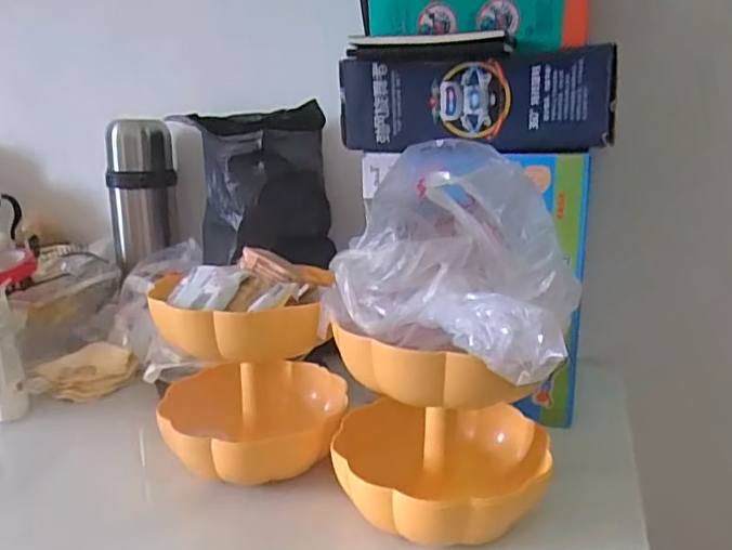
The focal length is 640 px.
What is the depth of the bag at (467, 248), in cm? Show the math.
Edge pixels: (330, 265), (565, 341)
Actual size ≈ 17.7 cm
Apparent size = √((565 − 330)² + (341 − 265)²) = 247 px
Distance = focal length × actual size / apparent size = 640 × 17.7 / 247 = 45.9 cm
